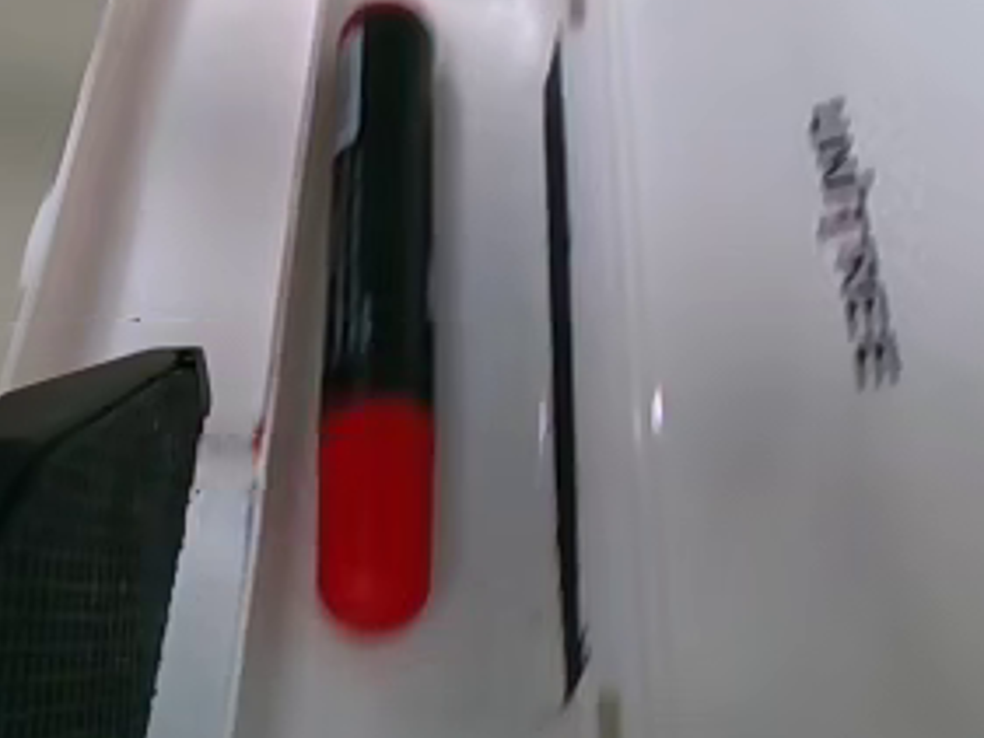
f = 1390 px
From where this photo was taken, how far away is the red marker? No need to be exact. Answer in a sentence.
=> It's about 8 inches away.
